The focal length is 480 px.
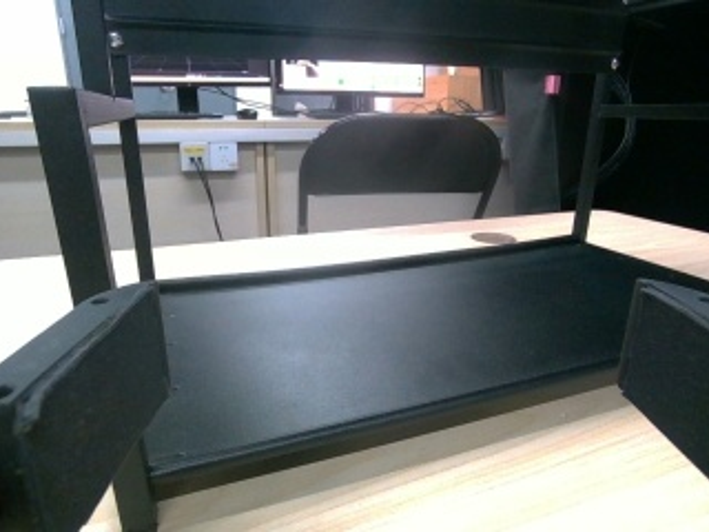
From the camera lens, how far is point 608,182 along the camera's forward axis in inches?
60.94

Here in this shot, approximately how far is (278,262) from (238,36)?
0.734 feet

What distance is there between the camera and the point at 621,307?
37.8 centimetres

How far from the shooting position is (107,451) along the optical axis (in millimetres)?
73

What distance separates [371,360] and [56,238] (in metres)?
1.40

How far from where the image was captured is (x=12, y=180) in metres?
1.29

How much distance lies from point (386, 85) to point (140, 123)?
96.0 cm

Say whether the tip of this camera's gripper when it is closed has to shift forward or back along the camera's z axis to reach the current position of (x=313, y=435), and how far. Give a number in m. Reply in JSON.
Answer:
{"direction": "forward", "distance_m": 0.099}

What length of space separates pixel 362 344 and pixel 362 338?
1.0 cm

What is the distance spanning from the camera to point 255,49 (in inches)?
13.53

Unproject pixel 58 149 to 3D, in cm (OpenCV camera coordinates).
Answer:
(-7.4, -2.9, 11.9)

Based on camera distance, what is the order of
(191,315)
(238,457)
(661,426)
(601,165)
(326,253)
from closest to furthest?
(661,426) < (238,457) < (191,315) < (326,253) < (601,165)

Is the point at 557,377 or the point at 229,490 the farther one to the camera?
the point at 557,377

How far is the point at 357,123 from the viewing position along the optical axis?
3.307 ft

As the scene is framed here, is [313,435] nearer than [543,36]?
Yes

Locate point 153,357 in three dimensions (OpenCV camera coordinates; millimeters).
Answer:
(-38, 17, 90)

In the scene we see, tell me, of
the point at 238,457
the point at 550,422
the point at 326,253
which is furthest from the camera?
the point at 326,253

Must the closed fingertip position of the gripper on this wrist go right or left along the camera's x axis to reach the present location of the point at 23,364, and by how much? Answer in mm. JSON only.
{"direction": "left", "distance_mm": 51}

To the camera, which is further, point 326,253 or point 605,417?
point 326,253

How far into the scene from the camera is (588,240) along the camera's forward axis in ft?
1.95

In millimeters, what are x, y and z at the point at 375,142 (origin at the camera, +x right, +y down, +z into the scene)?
(45, -265, 1043)

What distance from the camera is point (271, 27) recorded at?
334 mm

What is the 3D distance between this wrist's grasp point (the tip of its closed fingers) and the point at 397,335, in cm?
21.5

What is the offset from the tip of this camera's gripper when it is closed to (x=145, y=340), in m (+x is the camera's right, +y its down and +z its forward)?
(-0.046, 0.006, -0.027)

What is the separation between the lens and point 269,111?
182.8cm

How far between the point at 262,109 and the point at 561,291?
1.65 metres

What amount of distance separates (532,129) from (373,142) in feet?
2.39
